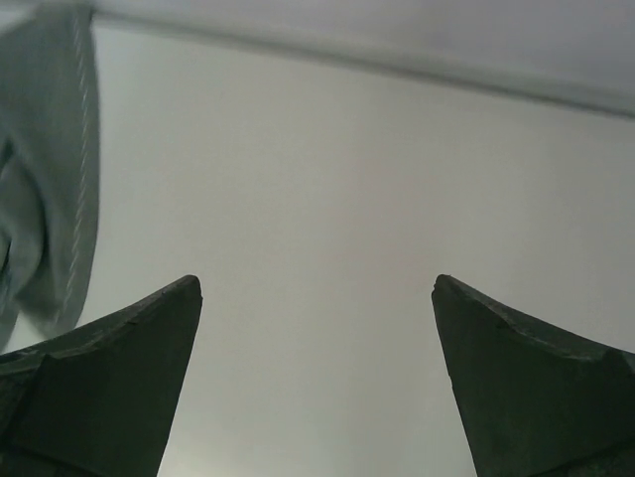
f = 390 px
From the camera, how far is point [109, 166]?
Options: 29.7in | 18.3in
Answer:
18.3in
Between point [413, 442] and point [56, 452], which is at greater depth?
Options: point [413, 442] | point [56, 452]
Answer:
point [413, 442]
Find the distance between point [56, 452] and point [109, 166].
Options: 18.3in | 10.7in
Answer:
18.3in
Need the farther of point [508, 346] and point [295, 323] from the camera.
Options: point [295, 323] | point [508, 346]
Answer:
point [295, 323]
Of the two, point [39, 107] and point [584, 257], which one is farther back?
Options: point [584, 257] | point [39, 107]
Answer:
point [39, 107]
